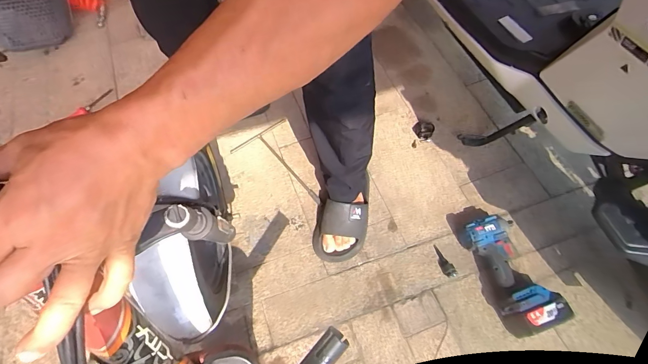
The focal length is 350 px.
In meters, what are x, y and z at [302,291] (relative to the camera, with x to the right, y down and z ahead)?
(-0.049, 0.250, 0.786)

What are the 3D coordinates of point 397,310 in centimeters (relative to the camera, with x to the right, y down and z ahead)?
(16.4, 28.7, 77.4)

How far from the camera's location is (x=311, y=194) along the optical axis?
89.3 centimetres

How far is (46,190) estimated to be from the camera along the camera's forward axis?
0.634 ft

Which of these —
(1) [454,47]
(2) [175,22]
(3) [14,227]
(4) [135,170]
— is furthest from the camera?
(1) [454,47]

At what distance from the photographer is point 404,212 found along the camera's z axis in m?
0.887

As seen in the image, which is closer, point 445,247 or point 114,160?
point 114,160

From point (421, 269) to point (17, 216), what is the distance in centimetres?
77.1

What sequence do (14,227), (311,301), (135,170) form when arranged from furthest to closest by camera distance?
(311,301), (135,170), (14,227)

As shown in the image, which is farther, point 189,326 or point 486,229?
point 486,229

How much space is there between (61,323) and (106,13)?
129.5 cm

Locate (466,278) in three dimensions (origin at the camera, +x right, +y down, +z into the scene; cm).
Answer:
(33.4, 22.6, 81.1)

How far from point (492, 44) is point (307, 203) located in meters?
0.565

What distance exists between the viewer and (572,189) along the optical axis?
0.944m

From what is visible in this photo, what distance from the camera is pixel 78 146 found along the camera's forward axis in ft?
0.662

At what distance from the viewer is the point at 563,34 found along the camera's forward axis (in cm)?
71.2

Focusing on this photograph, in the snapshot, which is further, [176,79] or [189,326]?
[189,326]

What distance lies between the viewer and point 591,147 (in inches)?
26.50

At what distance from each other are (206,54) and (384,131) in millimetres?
827

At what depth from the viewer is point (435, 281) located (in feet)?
2.642

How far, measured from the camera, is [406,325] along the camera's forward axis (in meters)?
0.759

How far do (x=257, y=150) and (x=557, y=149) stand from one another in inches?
34.03

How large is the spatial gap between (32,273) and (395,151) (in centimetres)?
86.3
